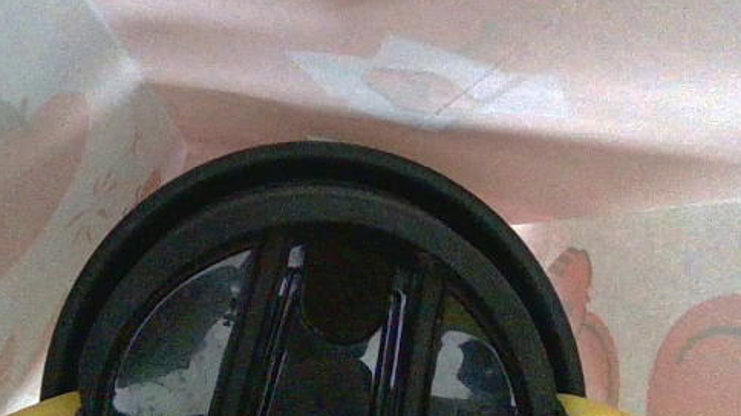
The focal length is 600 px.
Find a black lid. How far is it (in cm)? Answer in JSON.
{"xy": [319, 372], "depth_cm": 8.4}
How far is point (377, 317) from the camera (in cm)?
8.5
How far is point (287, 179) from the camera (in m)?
0.089
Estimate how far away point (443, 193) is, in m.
0.089
